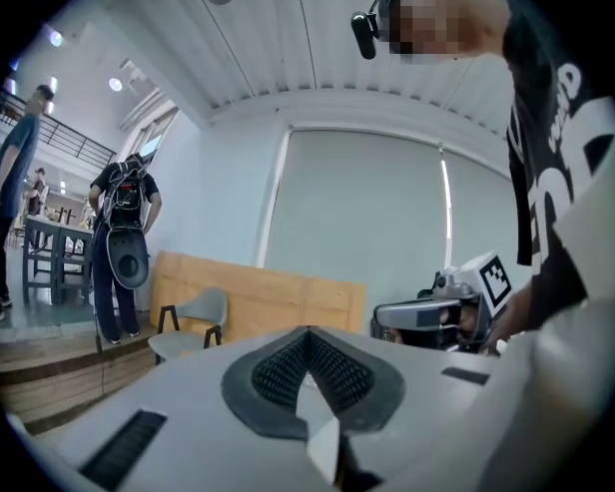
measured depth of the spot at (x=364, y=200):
1.26 meters
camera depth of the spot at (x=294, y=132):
1.47 meters
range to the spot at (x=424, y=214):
1.18 meters
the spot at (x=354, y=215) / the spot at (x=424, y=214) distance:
0.68 meters
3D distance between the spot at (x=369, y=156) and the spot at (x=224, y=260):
1.66 meters
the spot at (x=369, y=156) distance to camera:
1.31 meters
